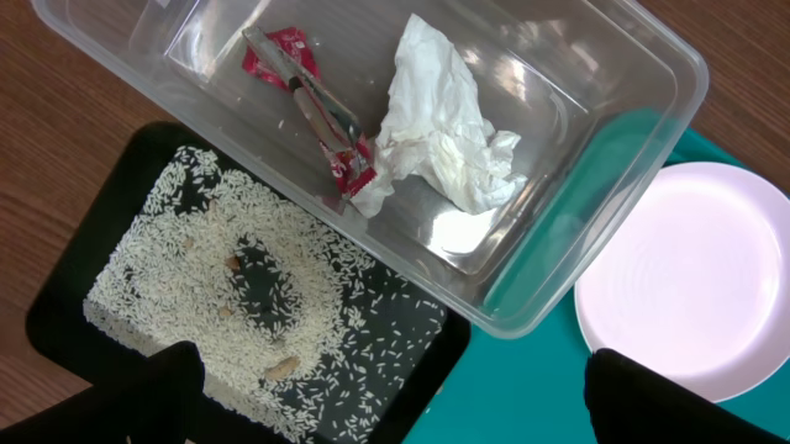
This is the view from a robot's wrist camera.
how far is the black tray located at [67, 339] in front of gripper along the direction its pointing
15.6 centimeters
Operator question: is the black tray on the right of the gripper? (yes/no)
No
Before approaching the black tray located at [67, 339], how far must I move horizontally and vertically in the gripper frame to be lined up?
Left 24.6 centimeters / down 13.7 centimeters
